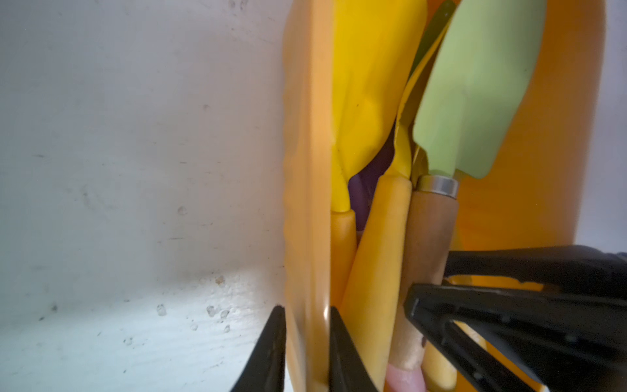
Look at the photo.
Q: how far to the yellow handle seen at (371, 296) from the fingertips
In centimetres, please. Digits only.
A: 3.3
